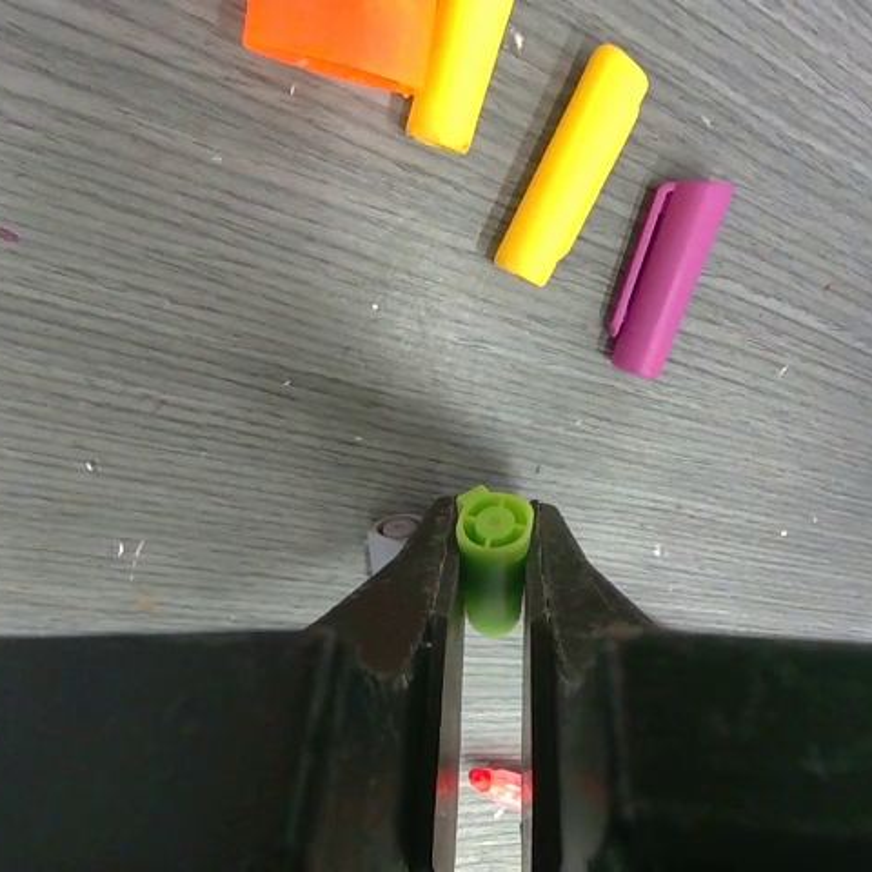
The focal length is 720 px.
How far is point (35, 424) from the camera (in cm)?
11.5
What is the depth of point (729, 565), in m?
0.20
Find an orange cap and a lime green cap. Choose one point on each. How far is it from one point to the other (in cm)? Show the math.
Orange cap: pixel (355, 40), depth ≈ 10.2 cm
Lime green cap: pixel (495, 522), depth ≈ 11.9 cm
Difference across the image ≈ 7.4 cm
Depth difference = 11.9 - 10.2 = 1.7 cm
Distance = √(difference across the image² + depth difference²) = √(7.4² + 1.7²) = 7.6 cm
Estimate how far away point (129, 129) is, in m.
0.11
